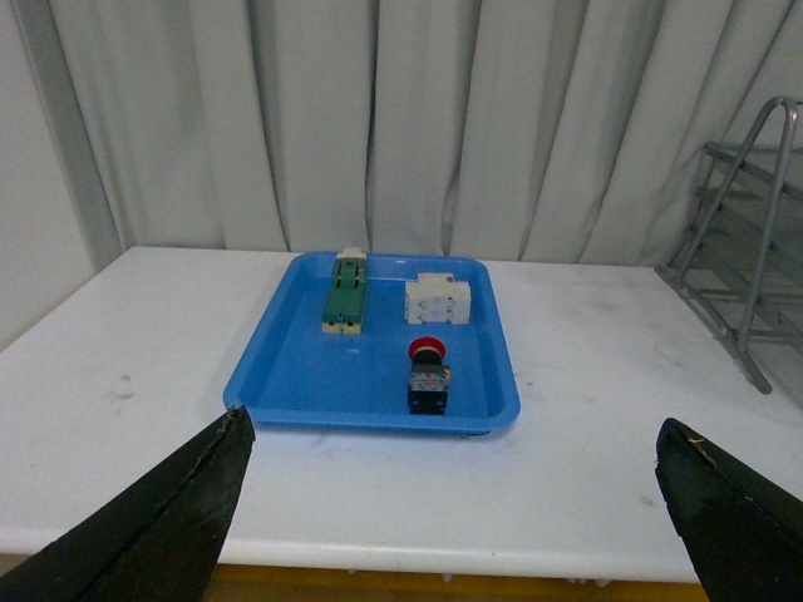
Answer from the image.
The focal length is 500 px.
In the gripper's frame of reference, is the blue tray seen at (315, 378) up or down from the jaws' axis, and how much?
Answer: down by 248 millimeters
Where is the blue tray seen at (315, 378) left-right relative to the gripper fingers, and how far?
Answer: left by 96 millimeters
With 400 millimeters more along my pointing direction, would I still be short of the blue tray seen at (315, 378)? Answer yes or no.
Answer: no
